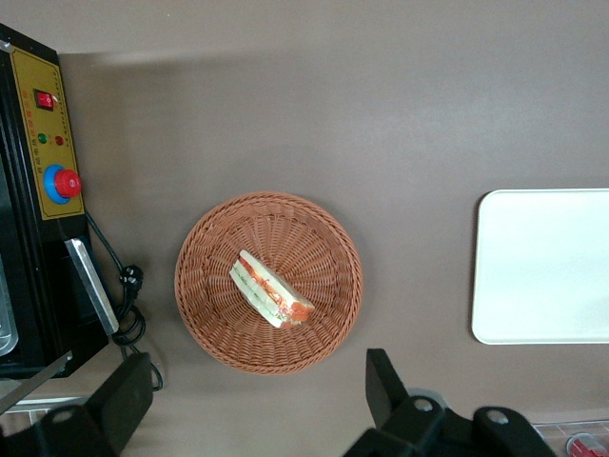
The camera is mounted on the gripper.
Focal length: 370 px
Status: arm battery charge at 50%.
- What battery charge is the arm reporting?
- The arm's battery charge is at 50%.
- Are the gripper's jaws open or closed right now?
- The gripper is open, with its dark jaws spread wide apart.
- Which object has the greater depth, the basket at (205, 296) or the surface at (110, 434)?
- the basket at (205, 296)
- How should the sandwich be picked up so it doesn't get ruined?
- Grip it gently by its sides so the bread isn't crushed and the filling stays in.
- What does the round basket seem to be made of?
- Woven wicker
